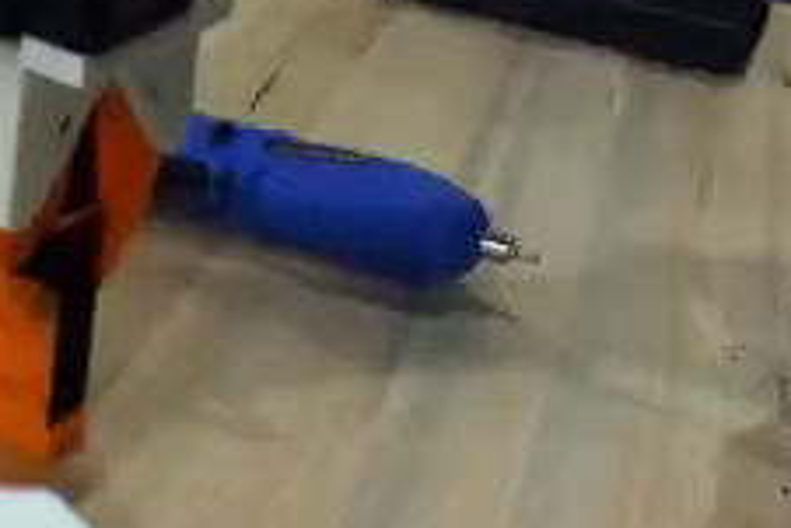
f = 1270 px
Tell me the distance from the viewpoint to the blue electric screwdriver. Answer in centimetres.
51.0 cm

